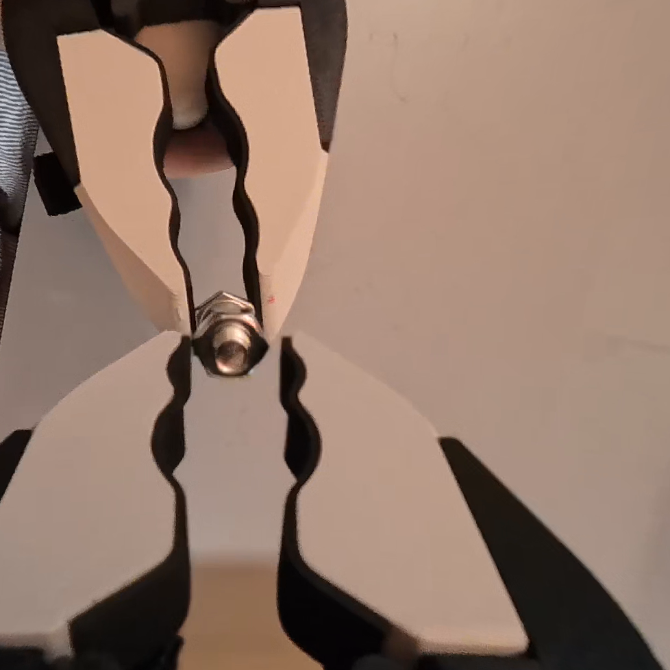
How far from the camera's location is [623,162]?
361mm

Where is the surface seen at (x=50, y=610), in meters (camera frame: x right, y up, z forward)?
(-0.034, -0.033, 0.059)

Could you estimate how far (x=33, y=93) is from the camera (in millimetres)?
141

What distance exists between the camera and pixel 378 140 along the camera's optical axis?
0.309 meters

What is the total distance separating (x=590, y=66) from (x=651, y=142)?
60mm

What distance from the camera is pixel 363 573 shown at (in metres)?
0.072

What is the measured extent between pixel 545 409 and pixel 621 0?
229 mm

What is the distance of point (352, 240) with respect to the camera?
311 millimetres

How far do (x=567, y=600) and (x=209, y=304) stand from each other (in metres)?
0.108

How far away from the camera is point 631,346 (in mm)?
382

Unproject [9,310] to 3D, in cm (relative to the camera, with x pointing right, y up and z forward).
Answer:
(-16.2, 1.2, 25.1)

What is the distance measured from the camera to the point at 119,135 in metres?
0.146

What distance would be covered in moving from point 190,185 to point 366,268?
0.106 m

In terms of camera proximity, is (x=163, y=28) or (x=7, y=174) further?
(x=7, y=174)

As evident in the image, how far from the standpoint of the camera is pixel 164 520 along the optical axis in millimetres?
74
